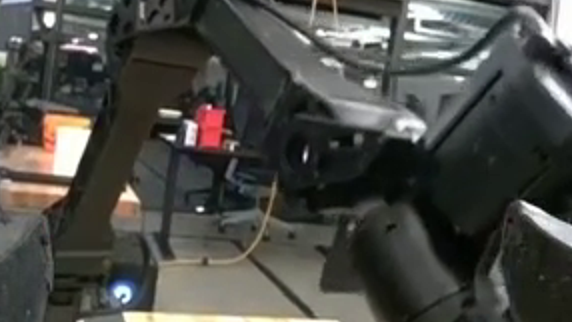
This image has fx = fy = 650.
**Question:** If you measured straight from the surface at column 127, row 97 to the surface at column 355, row 255 with a ruler, what would you get? Use a full sentence.
**Answer:** The Euclidean distance from the surface at column 127, row 97 to the surface at column 355, row 255 measures 11.2 inches.

**Question:** Is it the surface at column 481, row 241 or the surface at column 163, row 223 that's closer to the camera? Use a full sentence.
**Answer:** Comparing how far the surface at column 481, row 241 and the surface at column 163, row 223 are from the camera, the nearer is the surface at column 481, row 241.

**Question:** Please tell me the depth of the surface at column 377, row 191 as seen from the camera. Use a full sentence.
**Answer:** The estimated depth of the surface at column 377, row 191 from the camera is 11.4 inches.

**Question:** Which is nearest the camera out of the surface at column 463, row 193 and the surface at column 9, row 31? Use a full sentence.
**Answer:** Weighing the surface at column 463, row 193 against the surface at column 9, row 31 for camera distance, the nearer is the surface at column 463, row 193.

**Question:** camera distance: the surface at column 355, row 255 less than the surface at column 127, row 97? Return a boolean.
**Answer:** True

**Question:** how far between the surface at column 163, row 223 and the surface at column 9, row 31
Use a full sentence.
**Answer:** The vector from the surface at column 163, row 223 to the surface at column 9, row 31 has a length of 64.7 inches.

